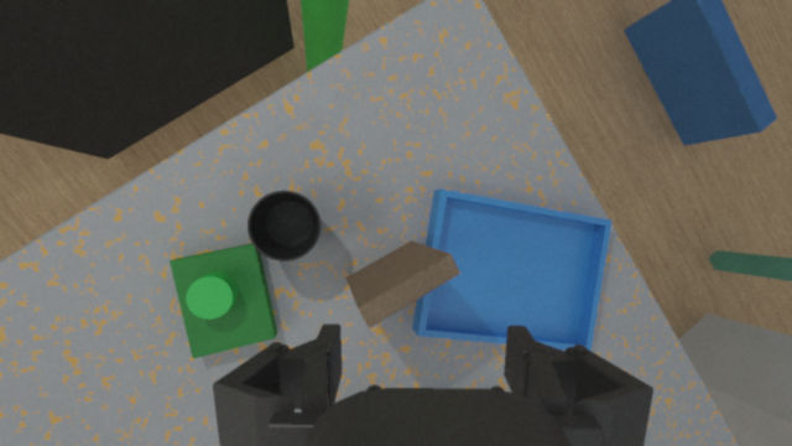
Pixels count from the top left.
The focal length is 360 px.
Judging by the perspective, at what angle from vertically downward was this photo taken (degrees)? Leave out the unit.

12

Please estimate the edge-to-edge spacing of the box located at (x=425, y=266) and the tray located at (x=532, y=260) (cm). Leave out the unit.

0.5

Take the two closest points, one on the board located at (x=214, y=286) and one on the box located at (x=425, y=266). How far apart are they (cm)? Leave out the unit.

5.9

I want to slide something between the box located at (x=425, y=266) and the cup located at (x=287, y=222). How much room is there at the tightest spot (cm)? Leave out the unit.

3.7

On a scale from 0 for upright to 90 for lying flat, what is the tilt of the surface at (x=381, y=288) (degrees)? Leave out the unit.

1

